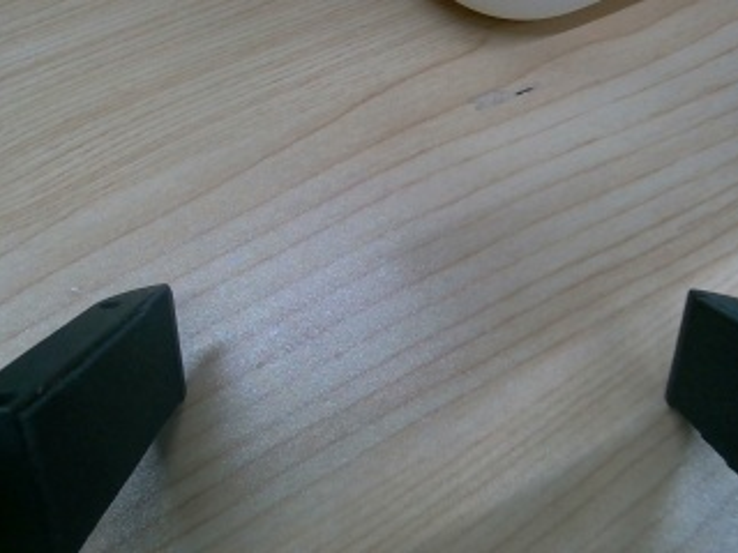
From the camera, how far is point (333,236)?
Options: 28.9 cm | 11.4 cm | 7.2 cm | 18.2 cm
11.4 cm
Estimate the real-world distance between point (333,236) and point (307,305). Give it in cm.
1.8 cm
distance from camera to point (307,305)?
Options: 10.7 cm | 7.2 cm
10.7 cm
